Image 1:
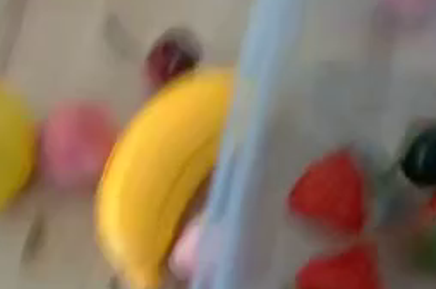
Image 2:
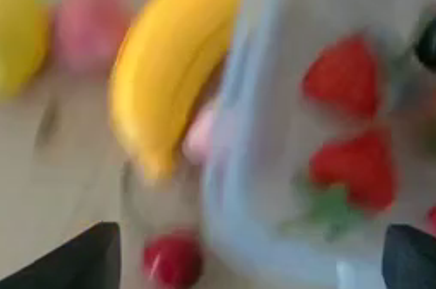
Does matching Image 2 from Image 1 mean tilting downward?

yes

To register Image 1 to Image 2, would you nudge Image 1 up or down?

up

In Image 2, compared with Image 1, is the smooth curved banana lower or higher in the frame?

higher

